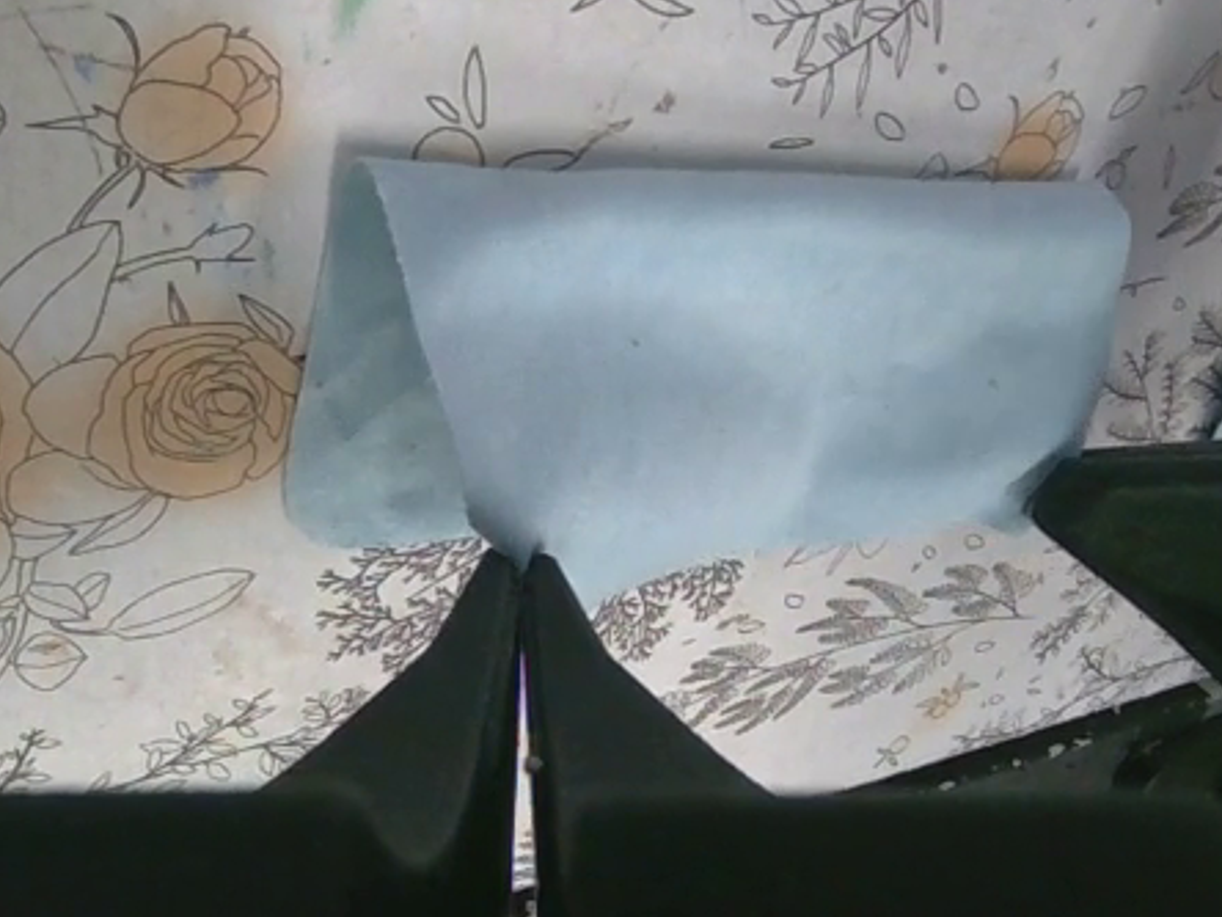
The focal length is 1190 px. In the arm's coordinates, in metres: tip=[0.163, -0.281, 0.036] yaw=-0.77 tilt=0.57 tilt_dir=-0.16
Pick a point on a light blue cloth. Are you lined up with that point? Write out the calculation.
Light blue cloth: at (661, 373)
Going straight down, the gripper lands at: (429, 458)
Gap right in the image ≈ 0.028 m
Gap up in the image ≈ 0.016 m
Image right, in the arm's axes = (cos(yaw), sin(yaw)) = (cos(-0.77), sin(-0.77)) = (0.718, -0.696)
Image up, in the arm's axes = (-sin(yaw), cos(yaw)) = (0.696, 0.718)
Move = gap right × image right + gap up × image up = 0.028 × (0.718, -0.696) + 0.016 × (0.696, 0.718) = (0.031, -0.008) m
Target = tip + move = (0.163, -0.281) + (0.031, -0.008) = (0.194, -0.289) m
Distance to move = √(0.031² + (-0.008)²) = 0.032 m
Lined up (within 0.02 m)? 0.032 ≥ 0.02, so no
